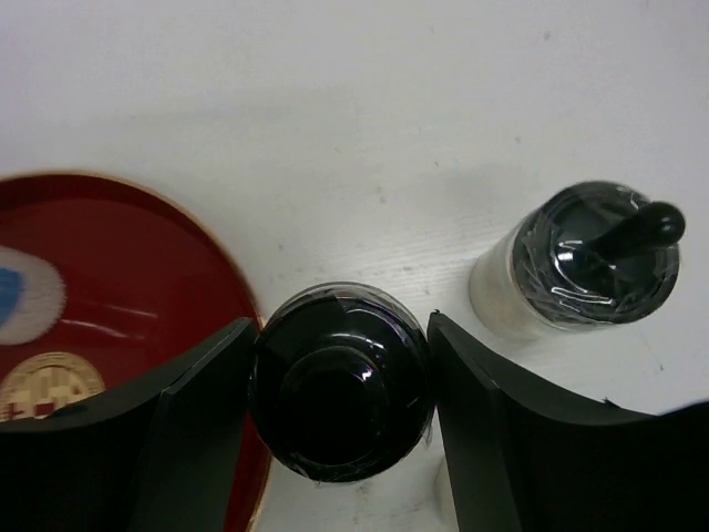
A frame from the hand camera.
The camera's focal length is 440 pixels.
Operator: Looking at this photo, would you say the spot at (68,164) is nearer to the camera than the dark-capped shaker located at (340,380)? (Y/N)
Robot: N
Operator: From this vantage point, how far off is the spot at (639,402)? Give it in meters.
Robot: 0.27 meters, roughly.
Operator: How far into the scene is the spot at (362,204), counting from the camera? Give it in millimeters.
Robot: Close to 298 millimeters.
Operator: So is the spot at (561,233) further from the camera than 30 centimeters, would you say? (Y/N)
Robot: N
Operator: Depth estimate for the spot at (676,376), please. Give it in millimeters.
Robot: About 270 millimeters from the camera.
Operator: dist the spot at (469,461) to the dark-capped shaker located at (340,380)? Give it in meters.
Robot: It's about 0.03 meters.
